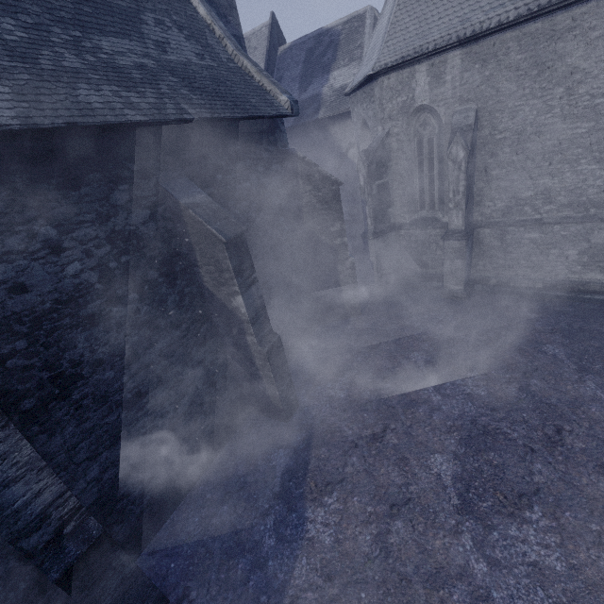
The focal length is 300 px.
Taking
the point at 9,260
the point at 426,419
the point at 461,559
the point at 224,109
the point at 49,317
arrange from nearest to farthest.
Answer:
1. the point at 9,260
2. the point at 49,317
3. the point at 461,559
4. the point at 224,109
5. the point at 426,419

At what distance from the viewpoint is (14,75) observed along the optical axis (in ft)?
12.8

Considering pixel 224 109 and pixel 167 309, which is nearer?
pixel 167 309

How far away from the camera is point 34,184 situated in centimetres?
407

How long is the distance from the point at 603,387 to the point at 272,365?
23.9 ft

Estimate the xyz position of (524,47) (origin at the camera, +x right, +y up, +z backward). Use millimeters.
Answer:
(5865, 6711, -7969)

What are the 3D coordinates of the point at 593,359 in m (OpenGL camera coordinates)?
(7.05, -1.38, -7.32)

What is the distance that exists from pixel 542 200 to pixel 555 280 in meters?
2.65

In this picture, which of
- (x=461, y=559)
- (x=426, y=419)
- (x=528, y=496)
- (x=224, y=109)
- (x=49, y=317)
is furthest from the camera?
(x=426, y=419)

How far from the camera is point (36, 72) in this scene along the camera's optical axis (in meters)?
4.14

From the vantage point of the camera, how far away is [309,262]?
1036cm

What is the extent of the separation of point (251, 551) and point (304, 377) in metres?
4.42

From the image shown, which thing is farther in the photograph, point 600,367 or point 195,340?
point 600,367

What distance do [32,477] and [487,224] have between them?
492 inches

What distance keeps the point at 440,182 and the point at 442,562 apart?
35.1 feet

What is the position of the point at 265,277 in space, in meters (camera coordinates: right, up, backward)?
(-1.02, 0.68, -8.51)

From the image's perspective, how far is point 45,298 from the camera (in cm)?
423

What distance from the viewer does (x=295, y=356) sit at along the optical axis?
1005cm

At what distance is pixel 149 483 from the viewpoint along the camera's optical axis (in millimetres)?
5715

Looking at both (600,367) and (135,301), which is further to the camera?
(600,367)

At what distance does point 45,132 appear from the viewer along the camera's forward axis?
12.9 ft

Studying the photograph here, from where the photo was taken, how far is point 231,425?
24.8 feet

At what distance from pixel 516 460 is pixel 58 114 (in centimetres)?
917
